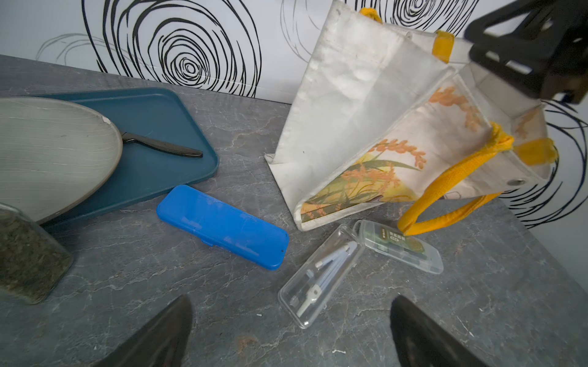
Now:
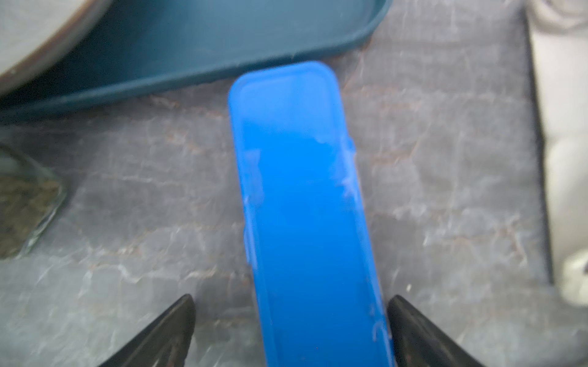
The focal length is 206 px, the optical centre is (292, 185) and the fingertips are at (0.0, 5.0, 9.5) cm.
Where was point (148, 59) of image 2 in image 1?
[118, 195]
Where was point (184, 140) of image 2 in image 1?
[141, 222]
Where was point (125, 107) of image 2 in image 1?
[106, 217]
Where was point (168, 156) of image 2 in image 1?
[133, 230]
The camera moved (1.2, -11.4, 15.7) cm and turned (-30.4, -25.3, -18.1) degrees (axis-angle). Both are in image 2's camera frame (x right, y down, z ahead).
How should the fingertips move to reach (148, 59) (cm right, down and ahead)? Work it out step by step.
Match in image 1: (118, 195)
Lens distortion: small
Corrected for the turn = (118, 195) rotated by (30.4, 25.3, 18.1) degrees = (243, 48)
Disparity in x = 243 - 148 = 95 px
Pixels from centre = 243 - 292 = -49 px
Depth = (focal length * move right - pixels from centre * move ahead) / disparity = (206 * 1.2 - (-49) * 15.7) / 95 = (247.2 - (-769.3)) / 95 = 1016.5 / 95 = 10.7 cm
Right of the camera: about -7.5 cm
Down from the camera: about -6.2 cm
Offset = (right, down, depth) - fingertips = (-7.5, -6.2, 10.7) - (0.0, 5.0, 9.5) = (-7.5, -11.2, 1.2) cm
Between the fingers? no
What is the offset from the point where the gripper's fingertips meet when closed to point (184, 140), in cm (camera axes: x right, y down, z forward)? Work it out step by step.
Match in image 1: (141, 222)
Lens distortion: small
Corrected for the turn = (141, 222) rotated by (30.4, 25.3, 18.1) degrees = (258, 81)
Disparity in x = 258 - 184 = 74 px
Pixels from centre = 258 - 292 = -34 px
Depth = (focal length * move right - pixels from centre * move ahead) / disparity = (206 * 1.2 - (-34) * 15.7) / 74 = (247.2 - (-533.8)) / 74 = 781 / 74 = 10.6 cm
Right of the camera = (x - centre x) * depth / focal length = (184 - 292) * 10.6 / 206 = -5.6 cm
Down from the camera = (y - centre y) * depth / focal length = (140 - 185) * 10.6 / 206 = -2.3 cm
Offset = (right, down, depth) - fingertips = (-5.6, -2.3, 10.6) - (0.0, 5.0, 9.5) = (-5.6, -7.3, 1.1) cm
Between the fingers? no
